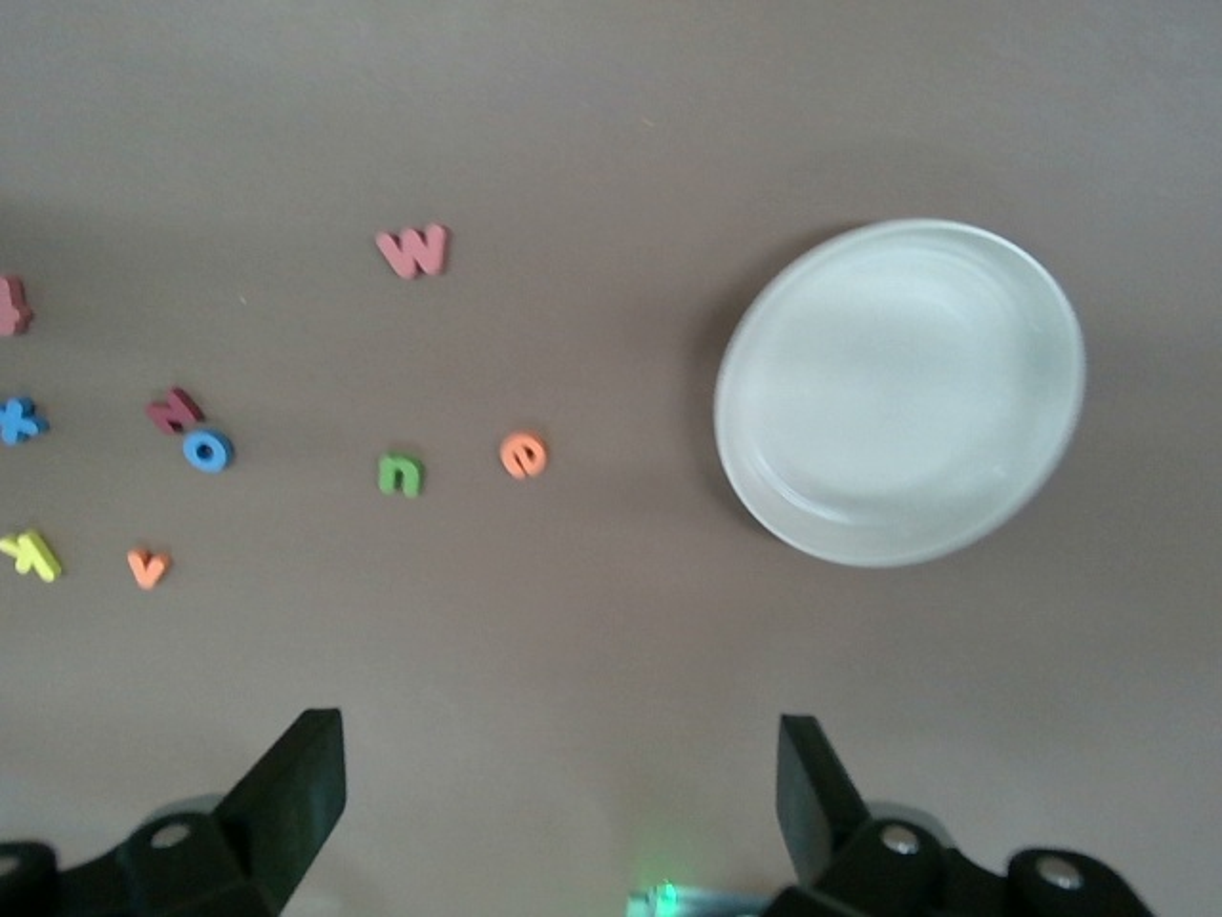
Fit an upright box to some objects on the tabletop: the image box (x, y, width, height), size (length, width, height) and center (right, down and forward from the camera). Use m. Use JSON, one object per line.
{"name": "white plate", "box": [714, 220, 371, 345], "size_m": [0.194, 0.193, 0.022], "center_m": [0.159, -0.032, 0.416]}

